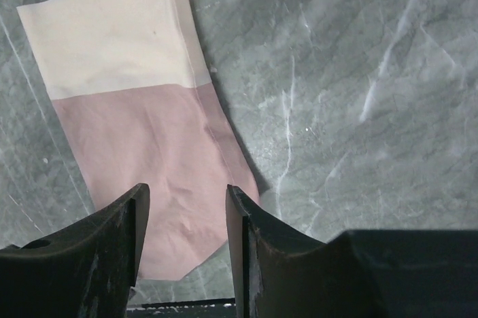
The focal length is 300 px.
Counting only the direction the gripper points, the cloth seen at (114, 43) is ahead of the jaw tips by 12 centimeters.
Laterally, the cloth lies away from the gripper tips by 6 centimeters left.
